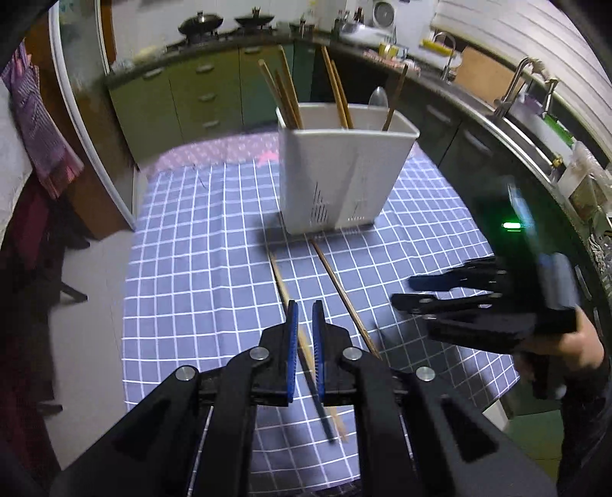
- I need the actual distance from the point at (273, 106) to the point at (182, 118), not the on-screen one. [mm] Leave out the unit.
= 722
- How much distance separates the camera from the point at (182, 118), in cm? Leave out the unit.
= 130.5
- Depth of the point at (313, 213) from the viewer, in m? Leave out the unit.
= 0.287
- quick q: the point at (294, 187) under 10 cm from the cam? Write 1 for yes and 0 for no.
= 0
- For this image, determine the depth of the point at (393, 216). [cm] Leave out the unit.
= 35.2
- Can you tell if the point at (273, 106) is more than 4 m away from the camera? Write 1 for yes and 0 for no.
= 0
